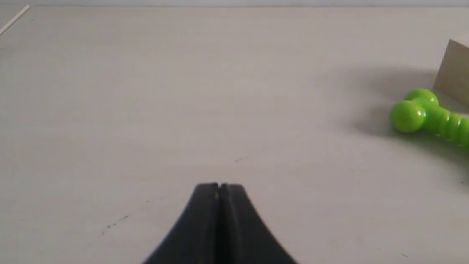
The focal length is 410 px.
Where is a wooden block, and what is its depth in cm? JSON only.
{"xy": [466, 72], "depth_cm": 42.6}
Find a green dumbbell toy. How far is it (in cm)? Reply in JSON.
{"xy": [444, 122], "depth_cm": 38.4}
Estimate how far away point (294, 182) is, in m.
0.36
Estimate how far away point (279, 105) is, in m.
0.45
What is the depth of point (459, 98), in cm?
44.2
